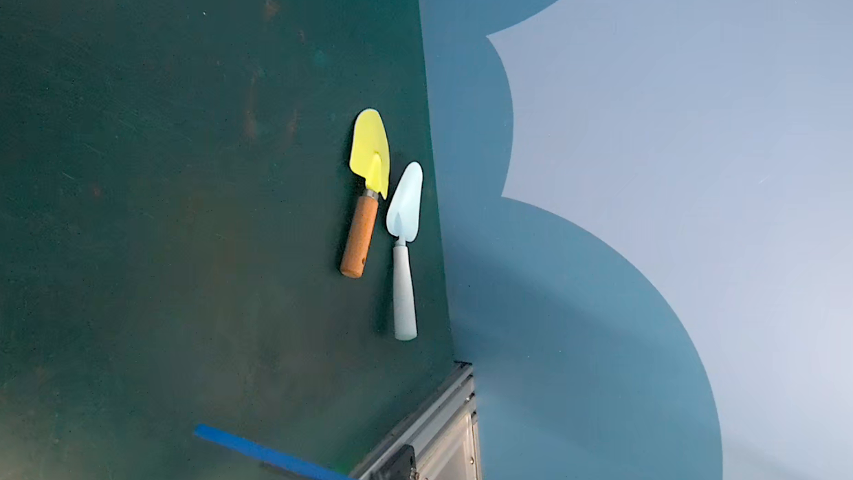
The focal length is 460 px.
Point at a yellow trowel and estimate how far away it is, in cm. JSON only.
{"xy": [370, 155], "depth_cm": 50.3}
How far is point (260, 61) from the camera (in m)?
0.387
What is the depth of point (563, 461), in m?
0.679
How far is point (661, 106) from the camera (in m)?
0.552
